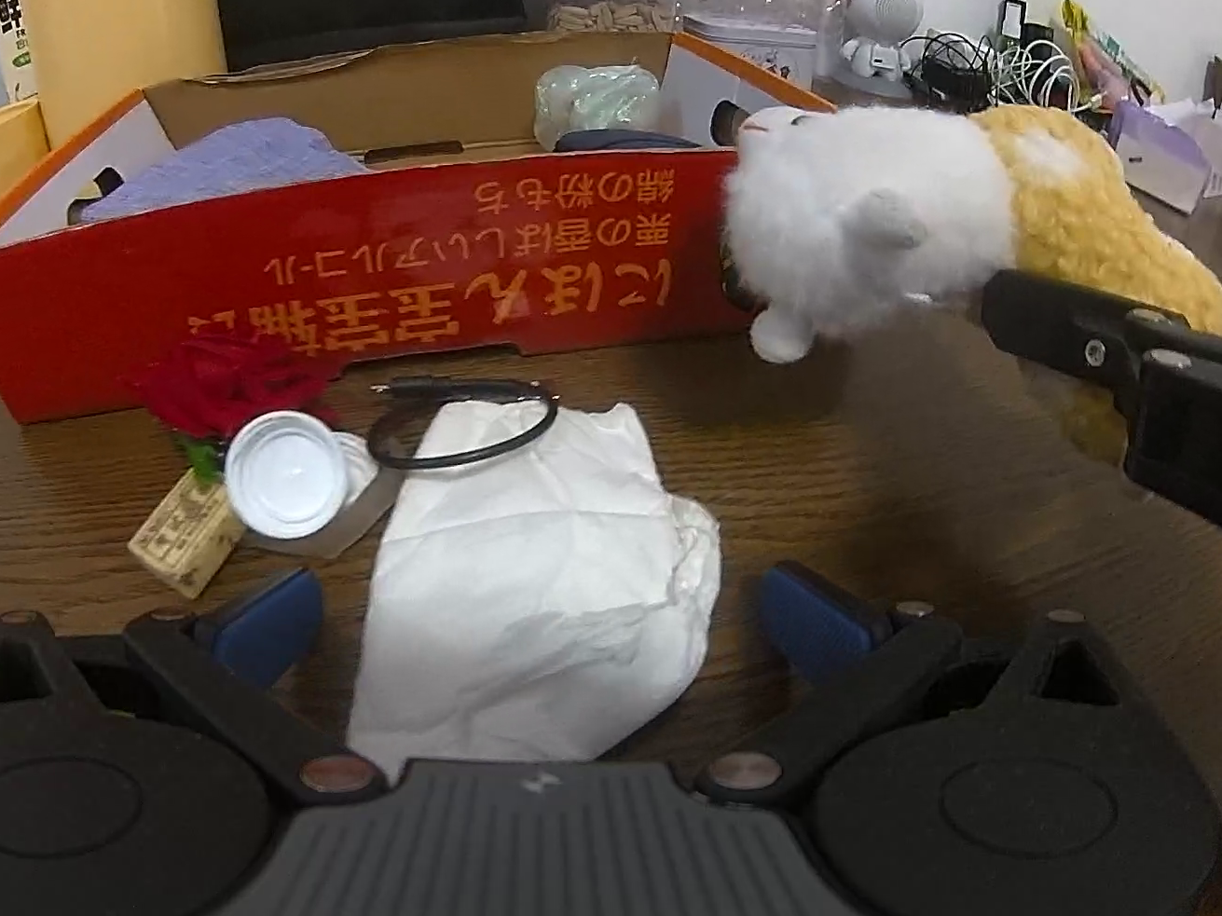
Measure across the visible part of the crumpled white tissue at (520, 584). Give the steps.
True size ≈ 7.4 cm
Opposite edges: (372, 572), (715, 602)
Size in the image = √((715 - 372)² + (602 - 572)²) = 344 px
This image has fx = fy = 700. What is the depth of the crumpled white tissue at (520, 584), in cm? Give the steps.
Distance from the camera = focal length × true size / size in the image = 700 × 7.4 / 344 = 15.1 cm
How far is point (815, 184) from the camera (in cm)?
13.0
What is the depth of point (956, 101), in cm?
58.1
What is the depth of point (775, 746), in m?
0.064
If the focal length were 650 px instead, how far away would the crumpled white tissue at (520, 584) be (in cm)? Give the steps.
Distance from the camera = focal length × true size / size in the image = 650 × 7.4 / 344 = 14.0 cm
